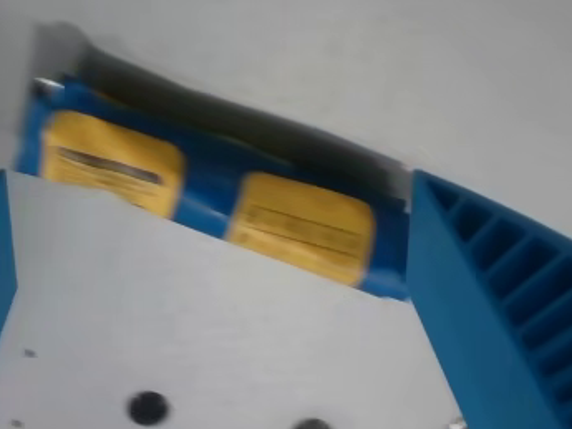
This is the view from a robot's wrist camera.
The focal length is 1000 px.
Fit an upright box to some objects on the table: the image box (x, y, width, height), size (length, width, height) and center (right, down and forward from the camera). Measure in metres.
- blue and yellow battery: [17, 80, 391, 218]; [0.140, 0.033, 0.036]; [-0.022, -0.013, 0.354] m

